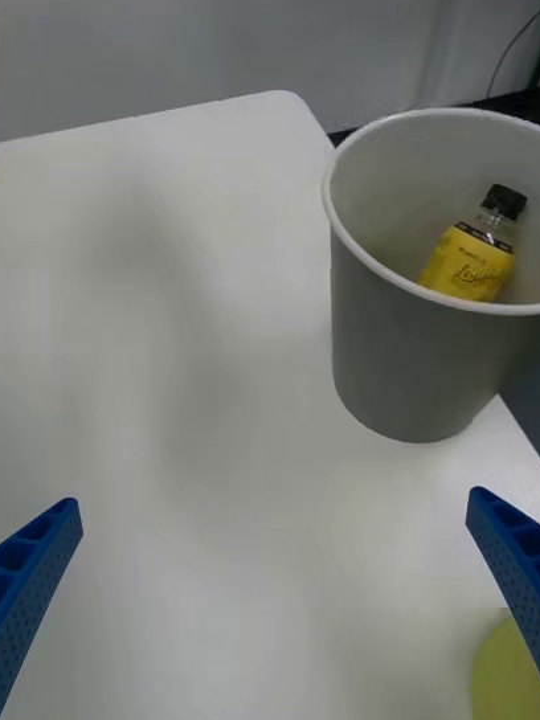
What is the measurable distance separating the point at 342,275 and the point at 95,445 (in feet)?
0.952

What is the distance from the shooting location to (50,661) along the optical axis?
0.394 metres

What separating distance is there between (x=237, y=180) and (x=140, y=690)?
600 mm

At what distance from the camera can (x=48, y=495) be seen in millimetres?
469

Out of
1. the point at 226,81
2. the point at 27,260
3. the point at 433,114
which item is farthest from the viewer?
the point at 226,81

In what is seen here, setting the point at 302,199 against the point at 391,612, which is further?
the point at 302,199

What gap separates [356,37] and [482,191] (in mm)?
1609

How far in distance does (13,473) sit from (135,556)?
143 mm

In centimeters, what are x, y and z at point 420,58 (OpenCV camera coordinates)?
(55.4, -111.1, 188.9)

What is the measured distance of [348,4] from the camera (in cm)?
164.0

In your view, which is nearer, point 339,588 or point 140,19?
point 339,588

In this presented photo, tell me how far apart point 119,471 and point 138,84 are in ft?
4.953

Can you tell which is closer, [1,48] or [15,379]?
[15,379]

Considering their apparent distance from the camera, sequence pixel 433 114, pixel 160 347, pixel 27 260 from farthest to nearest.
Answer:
pixel 27 260 > pixel 160 347 > pixel 433 114

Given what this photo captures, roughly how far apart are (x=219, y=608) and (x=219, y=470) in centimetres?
11.8

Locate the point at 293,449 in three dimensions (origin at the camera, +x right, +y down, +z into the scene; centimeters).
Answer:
(2.2, 8.4, 49.3)

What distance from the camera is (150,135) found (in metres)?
0.785

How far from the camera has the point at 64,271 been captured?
2.054 feet

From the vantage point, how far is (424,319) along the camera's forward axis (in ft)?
1.051

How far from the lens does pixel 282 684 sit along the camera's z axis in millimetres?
386

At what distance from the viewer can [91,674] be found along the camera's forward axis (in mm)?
390

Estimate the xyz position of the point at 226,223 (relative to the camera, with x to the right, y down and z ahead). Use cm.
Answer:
(-5.5, -17.7, 67.3)

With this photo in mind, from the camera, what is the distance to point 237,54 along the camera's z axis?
5.408 feet
